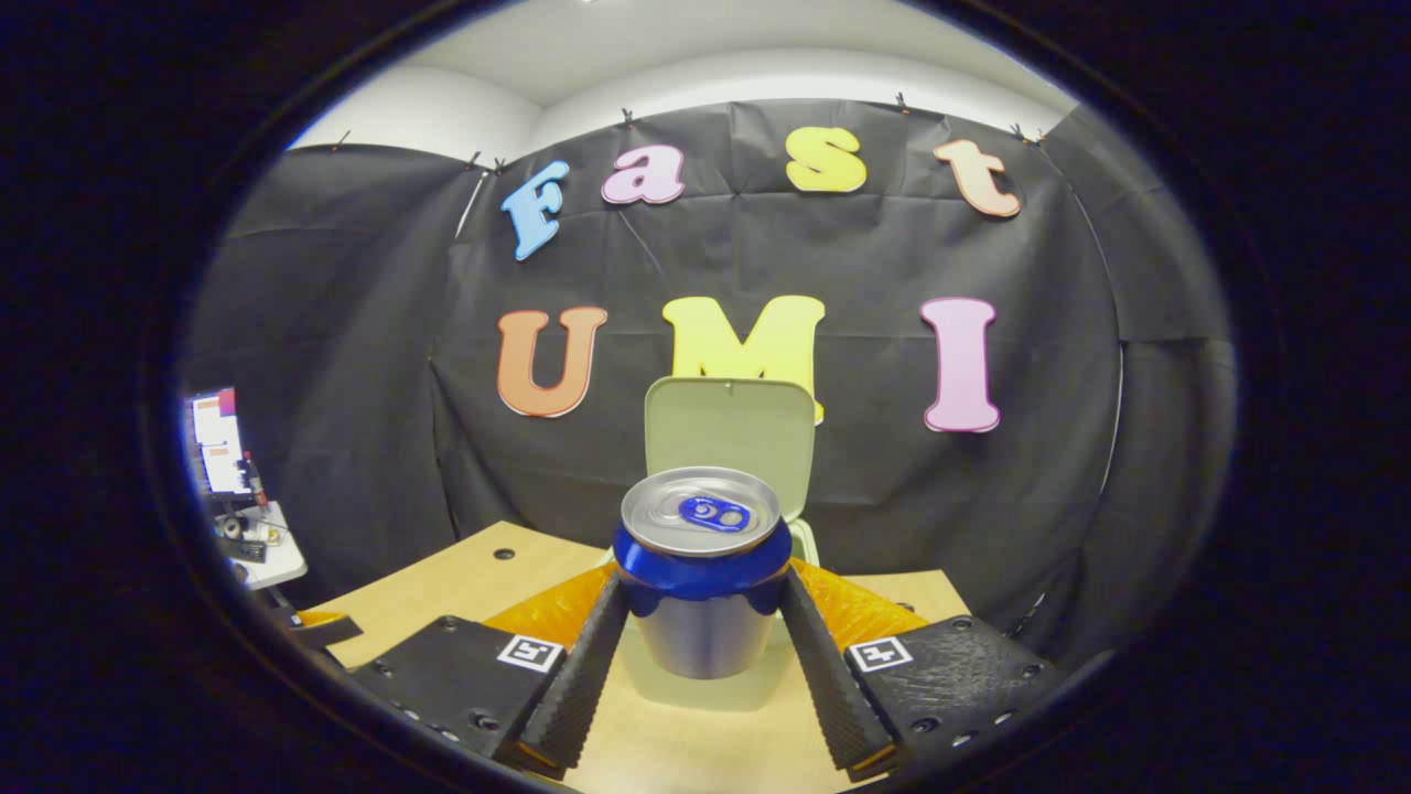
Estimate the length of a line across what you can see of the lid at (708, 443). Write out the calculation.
Real span ≈ 19.5 cm
Edges: (645, 438), (812, 452)
Span in the image = sqrt((812 - 645)^2 + (452 - 438)^2) = 168 px
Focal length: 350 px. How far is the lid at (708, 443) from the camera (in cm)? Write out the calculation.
Distance from the camera = focal length * real span / span in the image = 350 * 19.5 / 168 = 40.6 cm
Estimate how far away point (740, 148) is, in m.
0.671
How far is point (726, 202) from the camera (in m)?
0.706
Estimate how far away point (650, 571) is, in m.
0.099
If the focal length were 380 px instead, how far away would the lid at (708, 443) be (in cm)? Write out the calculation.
Distance from the camera = focal length * real span / span in the image = 380 * 19.5 / 168 = 44.1 cm
